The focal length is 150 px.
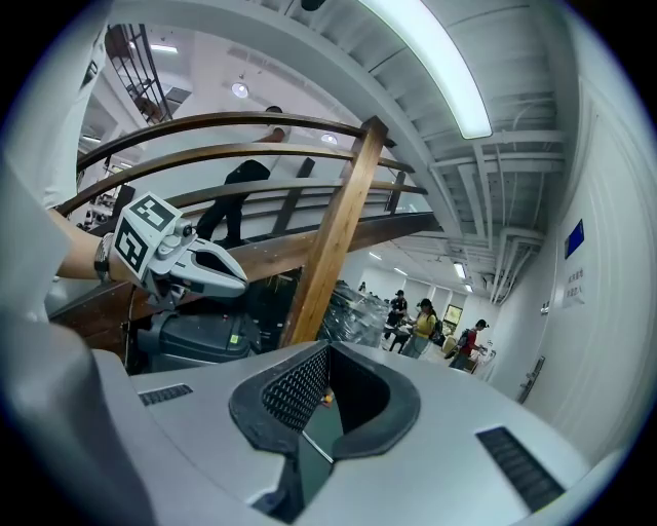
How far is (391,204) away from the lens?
121.04 inches

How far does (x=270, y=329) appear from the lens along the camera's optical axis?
53.33 inches

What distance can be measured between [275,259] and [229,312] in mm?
504

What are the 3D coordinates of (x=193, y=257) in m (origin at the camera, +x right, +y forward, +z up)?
(-0.199, 0.185, 0.009)

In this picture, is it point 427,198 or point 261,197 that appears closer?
point 427,198

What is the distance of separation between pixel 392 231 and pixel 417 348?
226.2 cm

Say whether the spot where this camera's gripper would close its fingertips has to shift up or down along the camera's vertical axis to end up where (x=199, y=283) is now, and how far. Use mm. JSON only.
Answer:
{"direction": "up", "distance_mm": 27}

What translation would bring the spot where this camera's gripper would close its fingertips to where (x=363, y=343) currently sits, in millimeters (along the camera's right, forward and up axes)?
(329, 1233, -692)

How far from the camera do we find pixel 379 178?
2.885 meters

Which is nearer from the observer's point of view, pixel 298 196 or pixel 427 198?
pixel 427 198

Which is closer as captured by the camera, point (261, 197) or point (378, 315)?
point (378, 315)

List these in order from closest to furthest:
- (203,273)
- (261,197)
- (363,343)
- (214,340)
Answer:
(203,273)
(214,340)
(363,343)
(261,197)

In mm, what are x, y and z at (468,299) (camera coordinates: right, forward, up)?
(4505, 3974, -1155)

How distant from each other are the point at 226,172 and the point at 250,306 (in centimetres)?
148.3

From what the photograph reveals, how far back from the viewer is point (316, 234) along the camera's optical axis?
923 millimetres

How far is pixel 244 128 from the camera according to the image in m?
1.360

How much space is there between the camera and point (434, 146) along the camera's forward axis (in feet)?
3.569

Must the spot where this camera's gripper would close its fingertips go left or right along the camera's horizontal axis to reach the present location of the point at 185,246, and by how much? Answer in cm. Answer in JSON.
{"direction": "left", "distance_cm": 20.4}

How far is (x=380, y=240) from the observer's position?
50.11 inches

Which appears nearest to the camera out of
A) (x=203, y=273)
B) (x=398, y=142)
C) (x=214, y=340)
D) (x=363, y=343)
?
(x=203, y=273)

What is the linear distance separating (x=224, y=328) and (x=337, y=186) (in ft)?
3.410

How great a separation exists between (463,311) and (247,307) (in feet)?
19.322

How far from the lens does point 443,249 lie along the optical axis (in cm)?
284.7

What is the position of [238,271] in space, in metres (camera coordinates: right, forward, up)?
(-0.143, 0.225, -0.013)

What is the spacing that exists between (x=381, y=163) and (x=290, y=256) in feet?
3.116

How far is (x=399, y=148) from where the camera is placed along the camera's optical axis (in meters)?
1.083

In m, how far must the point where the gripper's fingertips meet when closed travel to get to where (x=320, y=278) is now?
0.731
